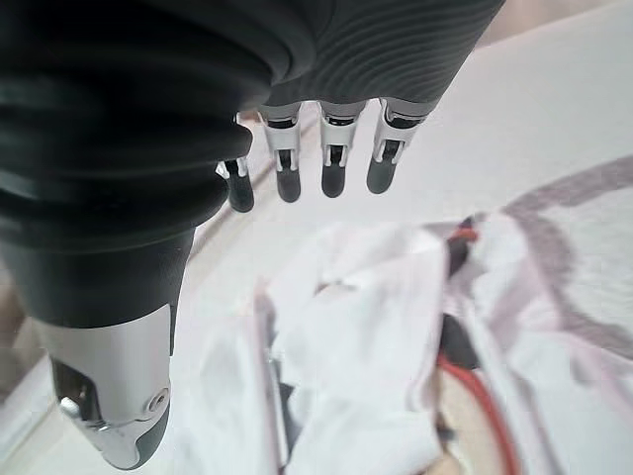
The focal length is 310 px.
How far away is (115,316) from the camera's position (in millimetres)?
67

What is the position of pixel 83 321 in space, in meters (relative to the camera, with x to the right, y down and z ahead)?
(-0.045, 0.015, 0.065)

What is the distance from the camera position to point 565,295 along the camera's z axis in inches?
7.71

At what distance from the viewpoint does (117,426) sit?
80 millimetres

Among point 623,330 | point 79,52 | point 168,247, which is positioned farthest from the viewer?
point 623,330

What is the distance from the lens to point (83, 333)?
6.6cm

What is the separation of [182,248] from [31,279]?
0.092 ft

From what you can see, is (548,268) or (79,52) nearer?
(79,52)

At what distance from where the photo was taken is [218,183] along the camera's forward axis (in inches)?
2.72

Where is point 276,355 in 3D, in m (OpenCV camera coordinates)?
(-0.021, 0.090, 0.266)

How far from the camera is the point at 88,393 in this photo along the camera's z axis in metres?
0.073

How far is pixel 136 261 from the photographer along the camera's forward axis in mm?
65

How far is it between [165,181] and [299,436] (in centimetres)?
21.2

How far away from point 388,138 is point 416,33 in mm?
68

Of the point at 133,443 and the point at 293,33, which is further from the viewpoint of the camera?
the point at 133,443

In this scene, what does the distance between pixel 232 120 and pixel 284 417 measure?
0.224m

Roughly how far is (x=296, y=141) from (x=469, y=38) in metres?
0.081

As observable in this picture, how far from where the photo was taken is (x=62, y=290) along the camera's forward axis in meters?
0.060

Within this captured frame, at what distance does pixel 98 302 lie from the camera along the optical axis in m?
0.064

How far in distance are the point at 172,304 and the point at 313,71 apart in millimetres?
71

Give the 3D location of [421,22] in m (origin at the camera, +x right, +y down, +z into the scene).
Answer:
(0.026, -0.049, 0.068)

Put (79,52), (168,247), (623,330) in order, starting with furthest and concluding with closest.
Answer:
(623,330) > (168,247) > (79,52)

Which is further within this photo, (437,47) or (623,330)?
(623,330)
